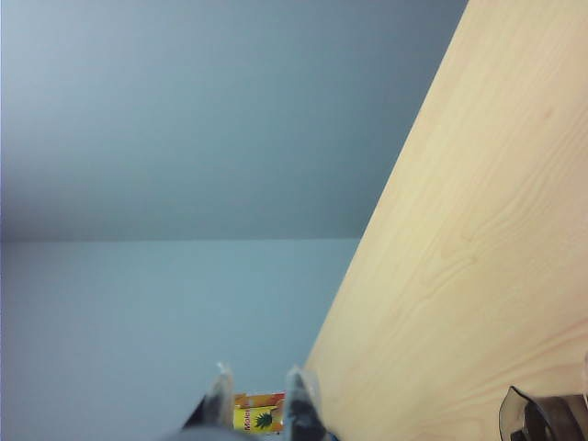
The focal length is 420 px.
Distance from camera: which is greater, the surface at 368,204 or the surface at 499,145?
The more distant is the surface at 368,204.
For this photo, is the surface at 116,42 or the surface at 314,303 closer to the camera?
Closer: the surface at 116,42
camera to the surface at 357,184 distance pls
The camera is 2.38m from the surface at 357,184.
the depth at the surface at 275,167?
About 2.18m.
